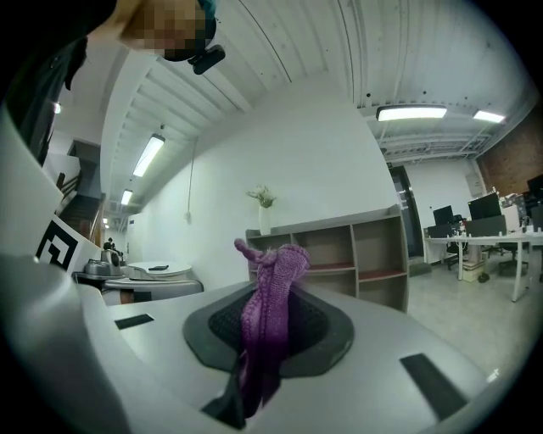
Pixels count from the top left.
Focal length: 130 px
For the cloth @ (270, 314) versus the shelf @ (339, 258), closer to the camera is the cloth.
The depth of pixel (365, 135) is 67.9 centimeters.
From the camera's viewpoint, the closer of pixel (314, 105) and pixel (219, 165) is pixel (314, 105).
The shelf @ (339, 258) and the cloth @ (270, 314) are 72.6 centimeters apart.
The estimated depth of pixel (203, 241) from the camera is 120.5 centimeters.
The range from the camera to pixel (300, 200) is 82.8 centimeters.
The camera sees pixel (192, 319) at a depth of 4.7 centimeters.
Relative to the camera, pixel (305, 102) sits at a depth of 90.6 centimeters.
